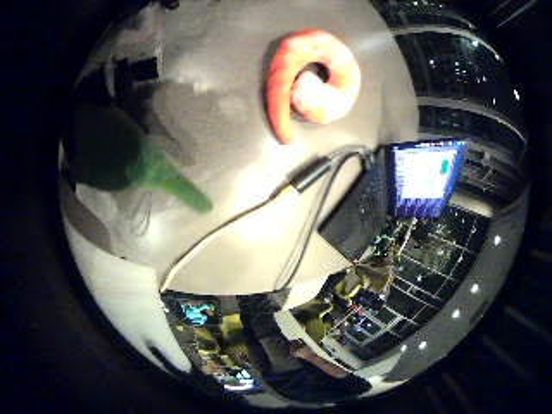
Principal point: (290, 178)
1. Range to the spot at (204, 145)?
Around 106 millimetres.
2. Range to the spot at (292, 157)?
Around 162 millimetres.
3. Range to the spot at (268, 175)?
Around 150 millimetres.
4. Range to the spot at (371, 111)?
Around 239 millimetres.
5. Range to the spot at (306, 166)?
Around 178 millimetres.
